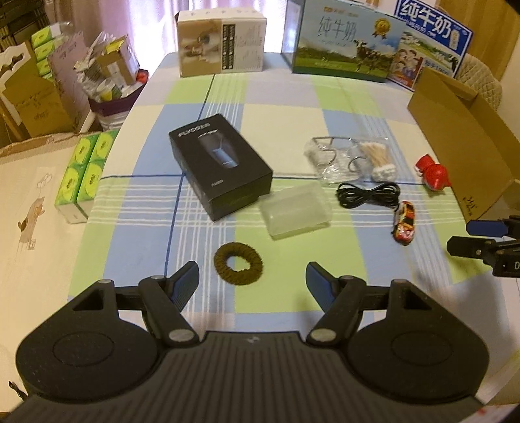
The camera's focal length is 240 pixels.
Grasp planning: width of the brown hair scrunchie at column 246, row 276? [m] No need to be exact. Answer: 0.05 m
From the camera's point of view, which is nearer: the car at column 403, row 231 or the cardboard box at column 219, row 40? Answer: the car
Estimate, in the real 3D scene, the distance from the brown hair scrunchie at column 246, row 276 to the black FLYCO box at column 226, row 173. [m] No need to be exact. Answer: 0.11 m
